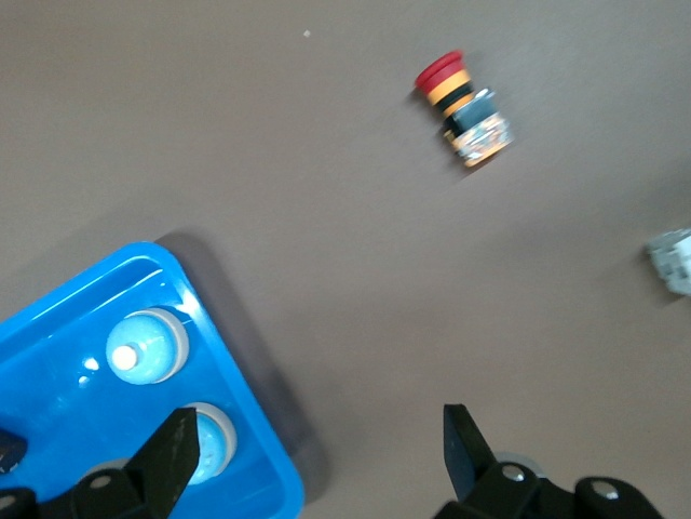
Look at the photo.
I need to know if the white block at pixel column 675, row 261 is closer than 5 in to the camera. no
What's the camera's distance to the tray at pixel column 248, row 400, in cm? ~33.1 cm
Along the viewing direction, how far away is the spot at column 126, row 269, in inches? ~13.4 in
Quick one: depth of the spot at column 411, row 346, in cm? ~34.2 cm
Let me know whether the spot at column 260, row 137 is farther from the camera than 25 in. no
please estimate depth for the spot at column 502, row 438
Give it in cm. ~33.9 cm
